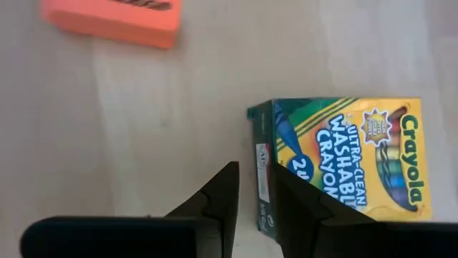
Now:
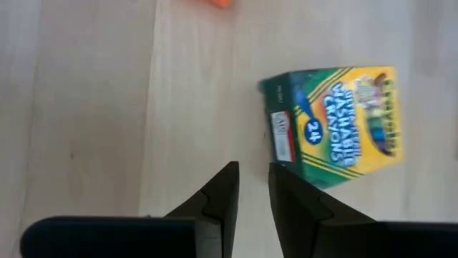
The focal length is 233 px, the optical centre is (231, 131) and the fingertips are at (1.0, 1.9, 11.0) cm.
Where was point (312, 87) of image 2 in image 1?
[302, 118]
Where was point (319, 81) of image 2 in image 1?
[312, 112]
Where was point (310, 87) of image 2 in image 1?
[300, 118]
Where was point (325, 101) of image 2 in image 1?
[318, 135]
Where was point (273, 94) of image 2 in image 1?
[259, 122]
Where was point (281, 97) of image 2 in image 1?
[264, 127]
